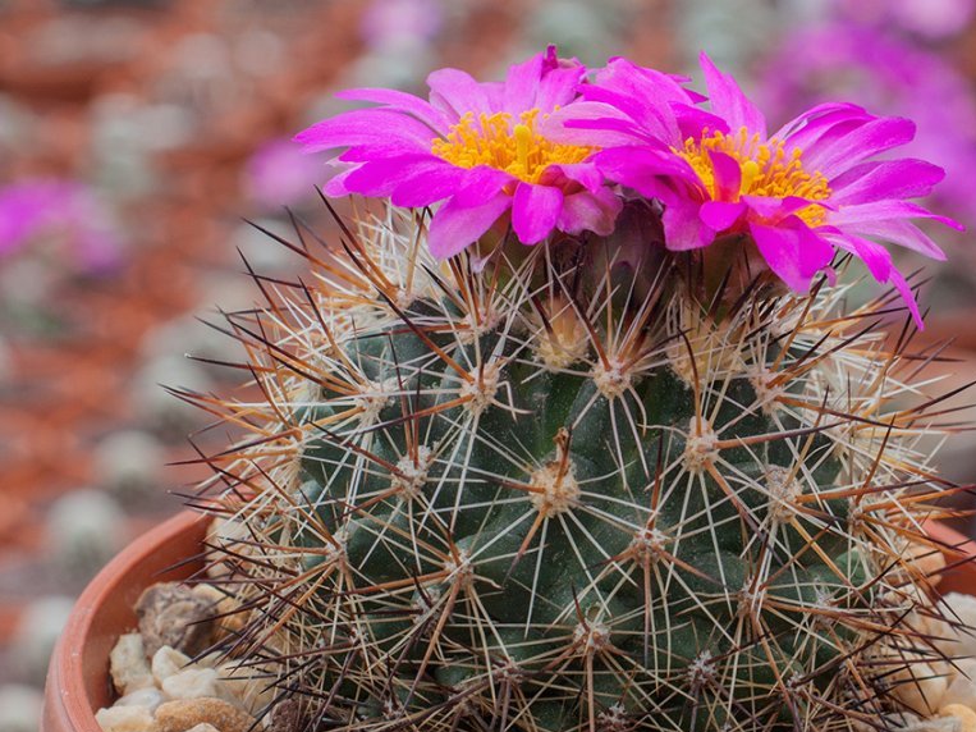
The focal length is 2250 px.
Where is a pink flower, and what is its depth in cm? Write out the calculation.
Position in the image: (757, 170)
Endpoints: (558, 113), (953, 224)
Size in the image = sqrt((953 - 558)^2 + (224 - 113)^2) = 410 px
Actual size ≈ 4.4 cm
Distance = focal length * actual size / size in the image = 2250 * 4.4 / 410 = 24.1 cm
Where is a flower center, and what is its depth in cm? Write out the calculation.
Position in the image: (505, 145)
Endpoints: (432, 141), (590, 154)
Size in the image = sqrt((590 - 432)^2 + (154 - 141)^2) = 159 px
Actual size ≈ 1.7 cm
Distance = focal length * actual size / size in the image = 2250 * 1.7 / 159 = 24.1 cm
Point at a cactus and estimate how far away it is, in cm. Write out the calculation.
Position in the image: (576, 513)
Endpoints: (207, 457), (924, 564)
Size in the image = sqrt((924 - 207)^2 + (564 - 457)^2) = 725 px
Actual size ≈ 7.9 cm
Distance = focal length * actual size / size in the image = 2250 * 7.9 / 725 = 24.5 cm
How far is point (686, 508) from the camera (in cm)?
23.8
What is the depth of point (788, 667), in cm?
24.5
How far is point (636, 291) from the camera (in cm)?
24.6
